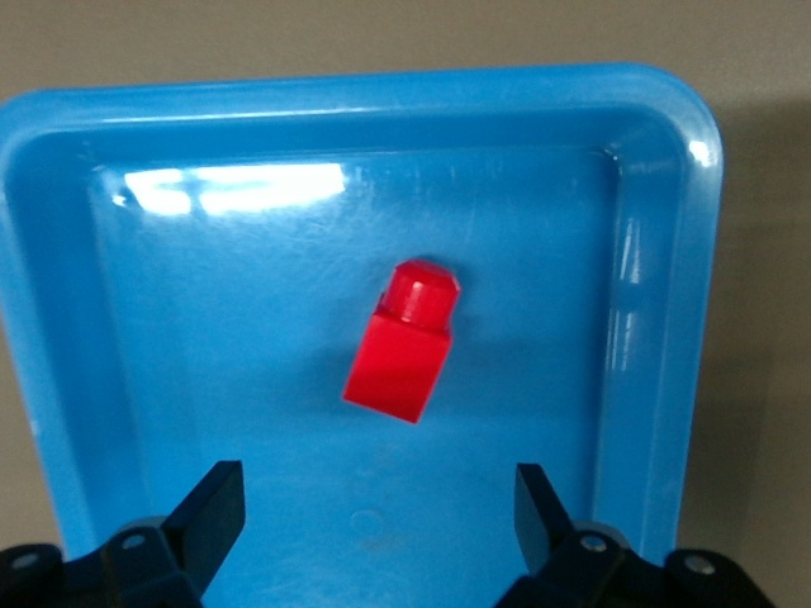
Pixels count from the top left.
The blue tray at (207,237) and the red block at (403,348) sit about 0.096 meters from each other.
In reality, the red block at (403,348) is 0.031 meters wide.
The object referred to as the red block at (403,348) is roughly 0.060 meters long.
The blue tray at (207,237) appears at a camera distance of 0.204 meters.
